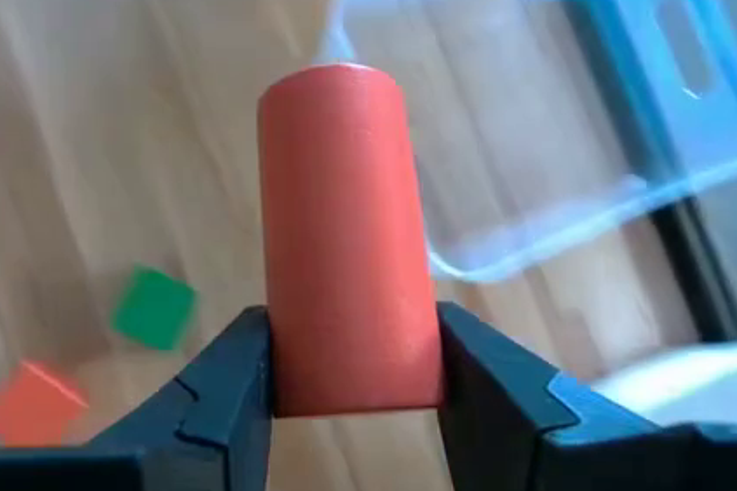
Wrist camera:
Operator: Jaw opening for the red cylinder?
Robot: 1.1 inches
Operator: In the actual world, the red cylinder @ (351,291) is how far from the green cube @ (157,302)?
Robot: 6.7 inches
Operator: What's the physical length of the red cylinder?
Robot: 2.3 inches
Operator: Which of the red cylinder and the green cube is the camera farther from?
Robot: the green cube
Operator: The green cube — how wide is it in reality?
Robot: 1.1 inches
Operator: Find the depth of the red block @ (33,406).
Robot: 9.0 inches
